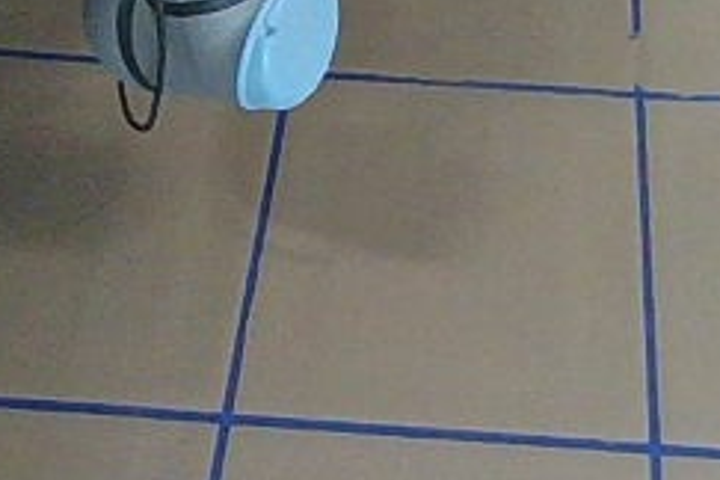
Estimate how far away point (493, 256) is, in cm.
111.8
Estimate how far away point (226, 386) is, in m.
1.04
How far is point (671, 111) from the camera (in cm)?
122.2
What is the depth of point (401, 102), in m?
1.23
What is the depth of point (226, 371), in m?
1.05
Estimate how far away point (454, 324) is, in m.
1.07
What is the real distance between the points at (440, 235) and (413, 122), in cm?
14.4
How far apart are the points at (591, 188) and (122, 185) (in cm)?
50.2
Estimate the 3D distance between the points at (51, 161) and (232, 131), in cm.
19.7
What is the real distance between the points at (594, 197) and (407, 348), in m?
0.26
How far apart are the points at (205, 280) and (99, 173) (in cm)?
18.1
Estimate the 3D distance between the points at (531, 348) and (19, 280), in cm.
52.0
